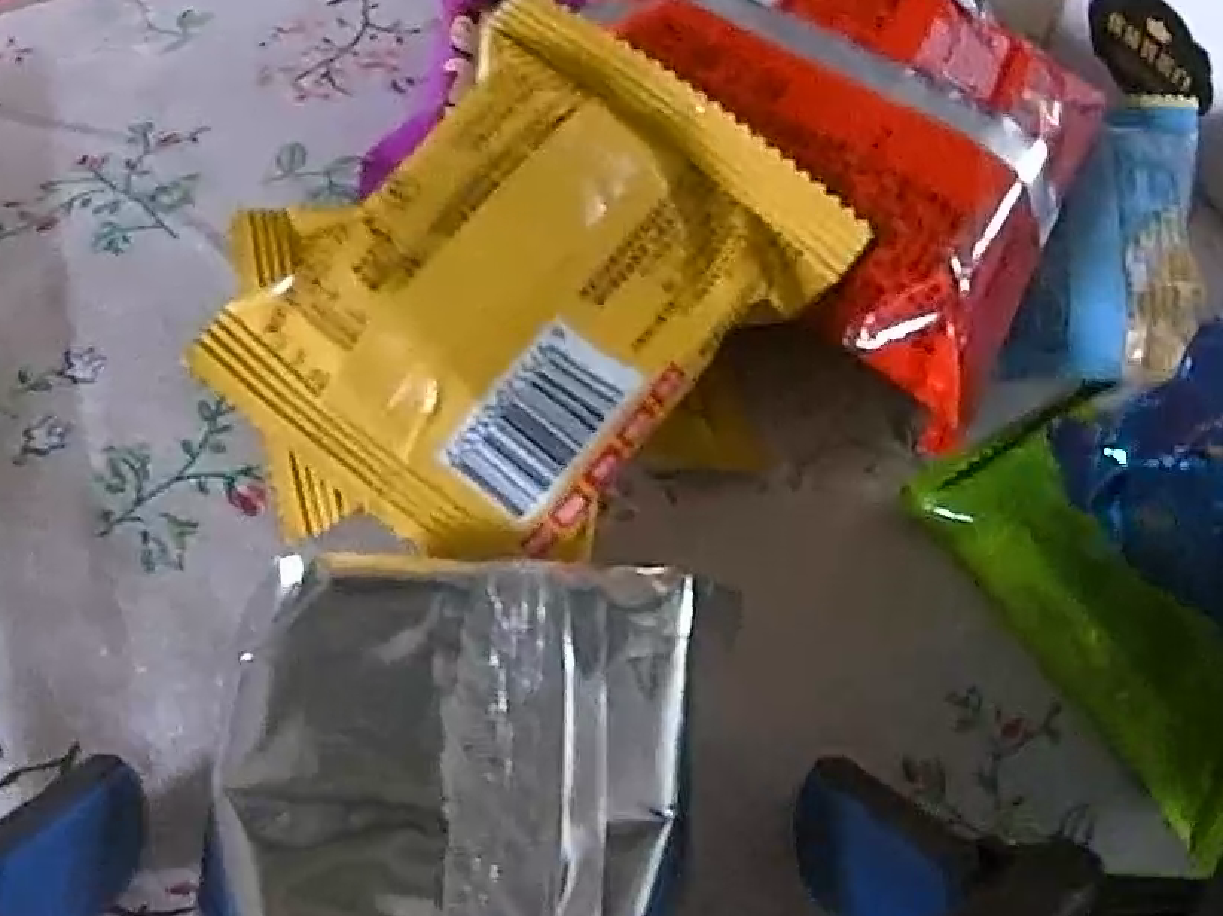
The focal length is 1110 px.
Suppose a haze effect is added that grows stronger toward the top of the picture; which of the yellow snack packet at (472, 347) or the orange-red packet at (902, 98) looks hazier?
Answer:
the orange-red packet
If the photo were flipped upside down, which of the orange-red packet at (902, 98) or the silver foil packet at (448, 784) would end up nearer the top edge?
Answer:
the silver foil packet
Trimming the image from the bottom edge upward, which of the yellow snack packet at (472, 347) or the silver foil packet at (448, 784) stays visible longer?
Answer:
the yellow snack packet
In an upside-down mirrored copy of this picture, flipped only top to bottom, which half holds the green packet at (1216, 723): left or right?
Answer:
right
If the orange-red packet at (902, 98) is struck on the side facing toward the green packet at (1216, 723), which way does it get knocked from the camera's view, right or left?
Answer:
left
If you scanned the image starting at its left edge, which would you reach last, the orange-red packet at (902, 98) or the silver foil packet at (448, 784)?
Answer:
the orange-red packet
